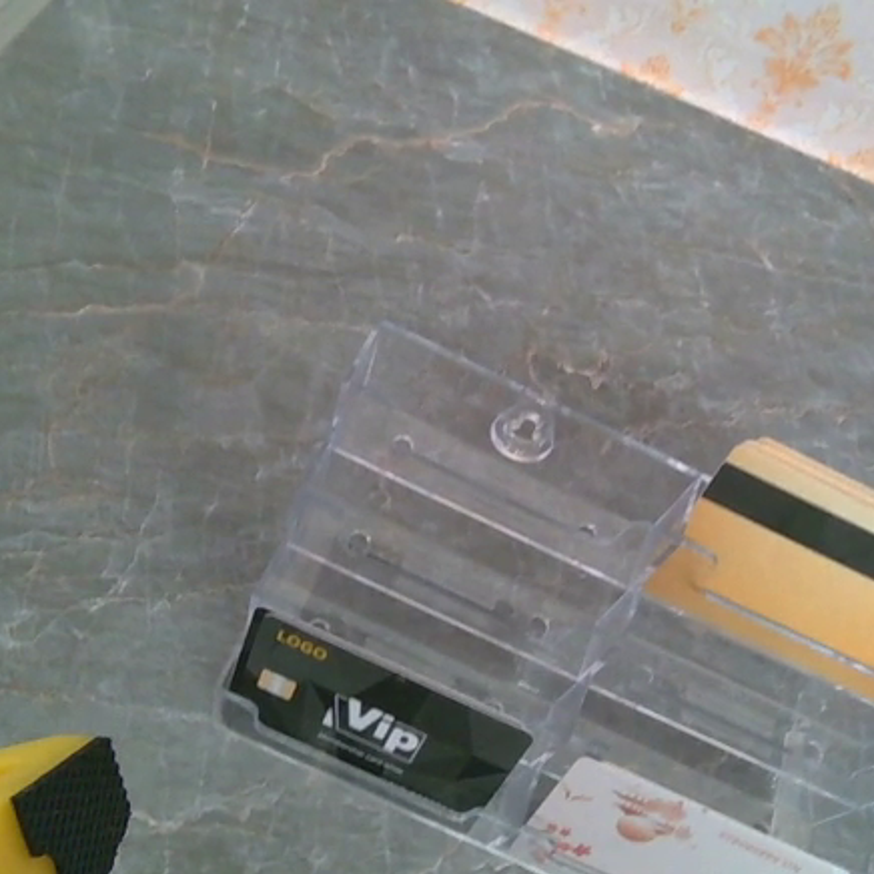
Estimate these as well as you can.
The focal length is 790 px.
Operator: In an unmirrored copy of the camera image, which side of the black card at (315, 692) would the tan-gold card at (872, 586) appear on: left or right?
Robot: right
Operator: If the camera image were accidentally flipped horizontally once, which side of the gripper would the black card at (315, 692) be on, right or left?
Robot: right
